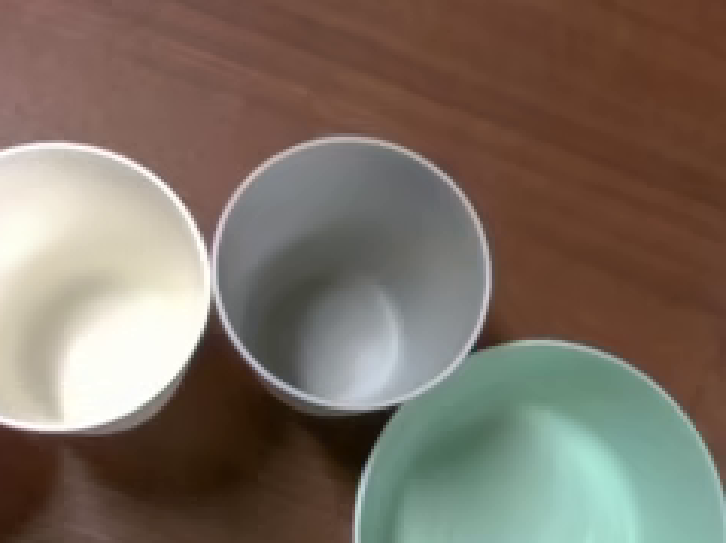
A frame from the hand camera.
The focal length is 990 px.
Question: Please report how much more distance separates the camera from the spot at pixel (74, 499) than from the spot at pixel (220, 259). I need it in millimetres. No need to be exact.
Answer: 50 millimetres

Question: Okay, how far behind the spot at pixel (338, 511) does the spot at pixel (636, 4) sit, in millimetres? No need to be exact.
Answer: 75 millimetres

Question: how far is it the spot at pixel (441, 159) to the spot at pixel (123, 317)
I need it in millimetres. No need to be exact.
Answer: 130 millimetres

